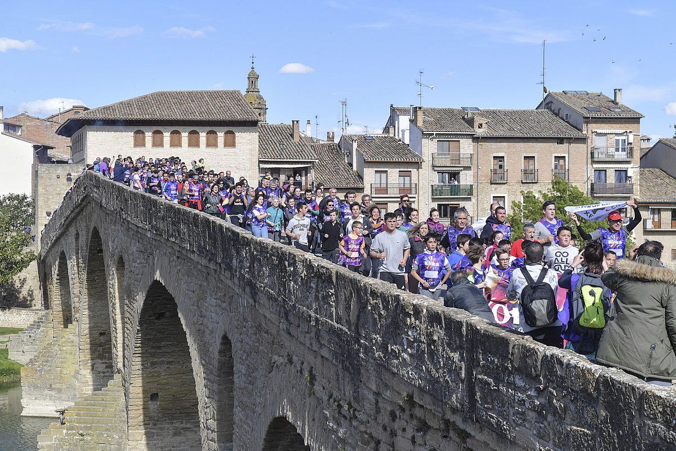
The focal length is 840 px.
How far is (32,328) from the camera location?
1655 inches

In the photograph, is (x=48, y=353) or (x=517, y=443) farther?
(x=48, y=353)

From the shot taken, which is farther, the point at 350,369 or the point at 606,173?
the point at 606,173

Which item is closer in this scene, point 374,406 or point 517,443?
point 517,443

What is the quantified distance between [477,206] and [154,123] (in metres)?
19.9

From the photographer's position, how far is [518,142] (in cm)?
5150

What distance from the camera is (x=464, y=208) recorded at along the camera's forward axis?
1231 cm

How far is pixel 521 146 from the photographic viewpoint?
2028 inches

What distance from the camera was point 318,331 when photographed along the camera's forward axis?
759 cm

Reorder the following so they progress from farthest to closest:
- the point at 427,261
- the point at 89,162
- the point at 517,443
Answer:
the point at 89,162
the point at 427,261
the point at 517,443

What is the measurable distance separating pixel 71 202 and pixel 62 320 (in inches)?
486

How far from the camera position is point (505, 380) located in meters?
4.71

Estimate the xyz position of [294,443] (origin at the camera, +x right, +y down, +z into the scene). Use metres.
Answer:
(-0.49, 2.50, 9.60)

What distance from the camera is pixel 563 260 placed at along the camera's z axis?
9.59 meters

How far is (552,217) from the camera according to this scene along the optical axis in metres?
11.1

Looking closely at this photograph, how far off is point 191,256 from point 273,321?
4.14 metres

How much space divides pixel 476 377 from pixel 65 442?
1649 centimetres

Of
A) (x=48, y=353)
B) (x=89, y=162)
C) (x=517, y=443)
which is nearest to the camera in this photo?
(x=517, y=443)

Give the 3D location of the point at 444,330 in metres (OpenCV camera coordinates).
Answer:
(0.68, 0.67, 5.39)

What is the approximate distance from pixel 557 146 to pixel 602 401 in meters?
49.8

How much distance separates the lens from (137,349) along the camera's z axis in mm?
17641

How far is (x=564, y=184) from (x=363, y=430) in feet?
128

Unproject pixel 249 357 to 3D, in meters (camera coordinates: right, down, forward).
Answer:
(-1.08, 1.60, 10.19)
